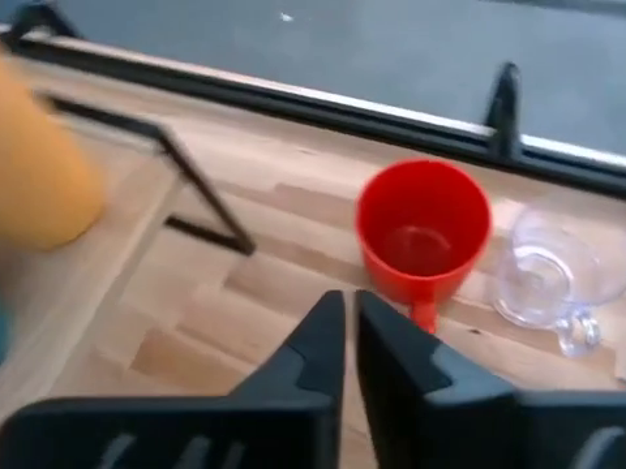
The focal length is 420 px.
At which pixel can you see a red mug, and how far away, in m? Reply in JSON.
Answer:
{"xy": [421, 240], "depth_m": 0.356}

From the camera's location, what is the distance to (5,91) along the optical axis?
17.2 centimetres

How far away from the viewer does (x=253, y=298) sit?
1.198ft

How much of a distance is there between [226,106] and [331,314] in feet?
1.361

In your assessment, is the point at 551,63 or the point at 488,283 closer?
the point at 488,283

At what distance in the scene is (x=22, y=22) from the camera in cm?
53.4

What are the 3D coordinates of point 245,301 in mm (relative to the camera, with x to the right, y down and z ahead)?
(-58, 58, 366)

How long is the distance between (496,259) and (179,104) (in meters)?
0.367

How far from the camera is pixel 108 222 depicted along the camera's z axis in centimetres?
24.4

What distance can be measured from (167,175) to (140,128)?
3.2cm

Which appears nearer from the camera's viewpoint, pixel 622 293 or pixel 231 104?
pixel 622 293

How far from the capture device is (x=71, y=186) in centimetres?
21.8

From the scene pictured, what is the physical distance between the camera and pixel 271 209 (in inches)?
15.71

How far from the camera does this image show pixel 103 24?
1984mm

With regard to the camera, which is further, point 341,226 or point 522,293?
point 341,226

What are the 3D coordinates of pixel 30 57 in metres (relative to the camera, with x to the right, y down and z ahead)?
(-0.366, -0.229, 0.543)

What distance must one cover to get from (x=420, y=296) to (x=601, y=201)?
18.8 centimetres

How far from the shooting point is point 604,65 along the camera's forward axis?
4.751ft

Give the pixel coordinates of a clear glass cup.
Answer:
(566, 266)
